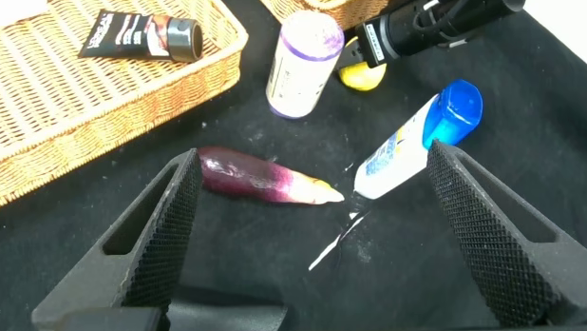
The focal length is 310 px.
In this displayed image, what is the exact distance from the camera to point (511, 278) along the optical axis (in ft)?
0.25

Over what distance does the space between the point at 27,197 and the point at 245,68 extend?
275mm

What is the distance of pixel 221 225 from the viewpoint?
0.31m

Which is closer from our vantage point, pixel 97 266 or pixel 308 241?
pixel 97 266

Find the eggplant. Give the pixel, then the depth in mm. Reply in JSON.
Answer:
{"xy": [262, 178], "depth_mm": 309}

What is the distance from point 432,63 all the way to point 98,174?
501 millimetres

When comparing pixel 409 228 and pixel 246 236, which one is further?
pixel 409 228

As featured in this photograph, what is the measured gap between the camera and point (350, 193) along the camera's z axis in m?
0.37

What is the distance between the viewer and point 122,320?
0.06m

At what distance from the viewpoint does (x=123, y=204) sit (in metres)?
0.30

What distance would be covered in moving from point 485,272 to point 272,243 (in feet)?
0.82

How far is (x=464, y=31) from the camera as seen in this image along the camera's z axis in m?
0.30

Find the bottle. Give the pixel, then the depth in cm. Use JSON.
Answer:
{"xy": [408, 143], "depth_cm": 27.3}

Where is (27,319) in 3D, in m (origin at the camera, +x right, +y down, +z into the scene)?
(-0.216, 0.124, 0.244)

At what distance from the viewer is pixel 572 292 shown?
64 millimetres

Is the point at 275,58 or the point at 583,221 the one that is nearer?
the point at 275,58

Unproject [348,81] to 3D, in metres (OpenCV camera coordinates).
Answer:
(0.075, -0.115, 0.420)

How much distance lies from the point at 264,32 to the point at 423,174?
0.30 meters

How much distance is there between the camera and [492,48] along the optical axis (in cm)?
56.1
